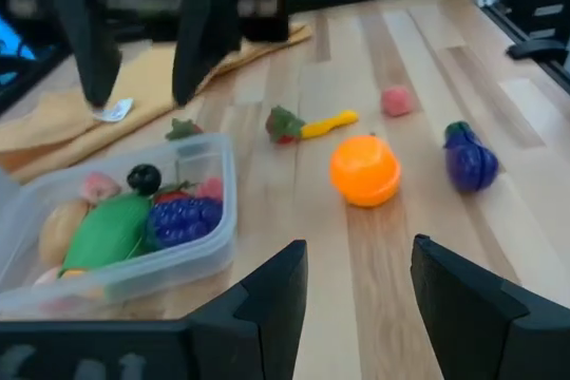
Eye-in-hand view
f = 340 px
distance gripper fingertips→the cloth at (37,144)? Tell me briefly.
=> The Euclidean distance from the gripper fingertips to the cloth at (37,144) is 44.0 centimeters.
